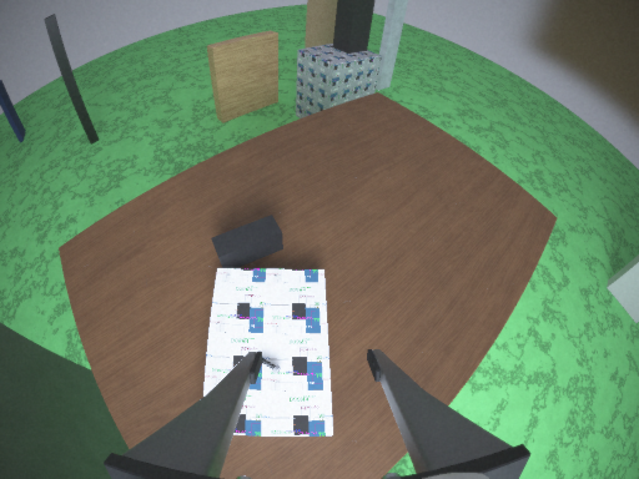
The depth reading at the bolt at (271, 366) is 28.1 cm.
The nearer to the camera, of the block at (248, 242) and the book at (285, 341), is the book.
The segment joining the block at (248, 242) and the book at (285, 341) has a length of 12.7 cm.
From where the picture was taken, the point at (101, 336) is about 29.8 cm away.
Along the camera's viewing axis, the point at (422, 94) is 207.8 cm out.
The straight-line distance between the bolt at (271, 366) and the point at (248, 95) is 170.3 cm.
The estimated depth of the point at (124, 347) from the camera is 29.6 cm.
